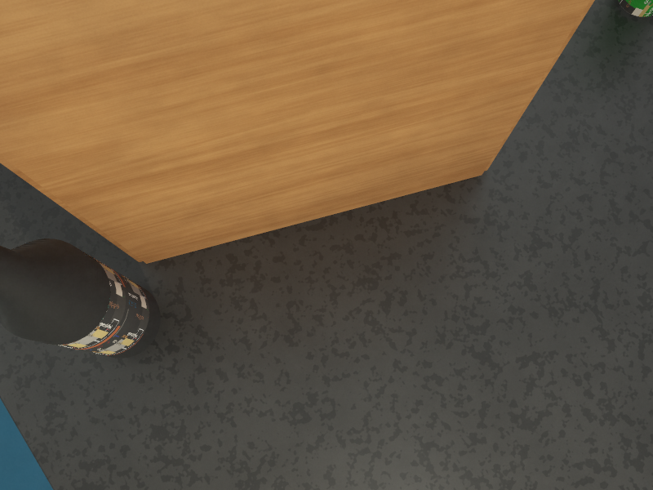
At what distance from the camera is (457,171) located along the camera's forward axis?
656mm

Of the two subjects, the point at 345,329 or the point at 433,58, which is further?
the point at 345,329

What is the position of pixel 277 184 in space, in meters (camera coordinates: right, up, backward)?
(-0.042, 0.051, -0.554)

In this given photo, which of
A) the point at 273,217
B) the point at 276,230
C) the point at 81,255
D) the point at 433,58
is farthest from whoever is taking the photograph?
the point at 276,230

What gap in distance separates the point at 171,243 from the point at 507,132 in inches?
13.02

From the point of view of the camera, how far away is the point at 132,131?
0.398 m

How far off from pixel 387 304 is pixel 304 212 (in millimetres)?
124

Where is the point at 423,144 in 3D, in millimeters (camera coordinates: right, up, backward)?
(82, 85, -555)

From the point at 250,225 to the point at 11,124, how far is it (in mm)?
311

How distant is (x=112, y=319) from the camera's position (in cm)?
53.1

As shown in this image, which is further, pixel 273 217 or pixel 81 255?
pixel 273 217

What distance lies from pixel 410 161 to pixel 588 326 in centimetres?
25.1

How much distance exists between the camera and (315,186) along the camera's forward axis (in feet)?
1.922

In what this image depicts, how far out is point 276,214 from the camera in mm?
633

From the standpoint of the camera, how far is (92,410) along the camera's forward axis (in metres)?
0.642

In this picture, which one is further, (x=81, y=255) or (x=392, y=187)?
(x=392, y=187)

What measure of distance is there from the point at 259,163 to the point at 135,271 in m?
0.244

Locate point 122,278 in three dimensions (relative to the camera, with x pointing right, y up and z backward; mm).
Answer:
(-178, -29, -571)

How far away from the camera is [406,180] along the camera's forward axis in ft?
2.098

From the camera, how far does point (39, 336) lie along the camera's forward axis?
0.469 metres

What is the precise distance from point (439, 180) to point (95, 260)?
344 mm

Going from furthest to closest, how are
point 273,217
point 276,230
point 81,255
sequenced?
point 276,230, point 273,217, point 81,255

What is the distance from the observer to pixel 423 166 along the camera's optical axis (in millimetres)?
612
